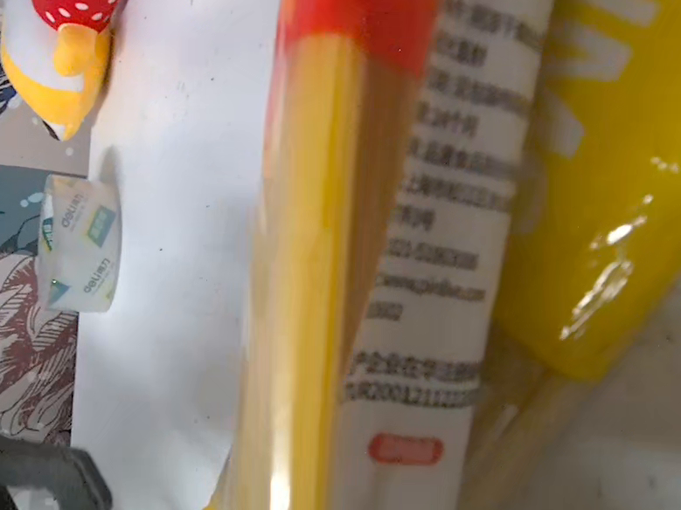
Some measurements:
How much distance separates the camera from point <302, 506>? A rough figure will do. Don't use digits.
Seven centimetres.
how much deeper in the frame is point <91, 95> than point <575, 183>
A rough figure will do. Don't use digits.
Forty centimetres.
What's the camera's distance to point <470, 193>? A rough figure will do. Don't use digits.
Nine centimetres.
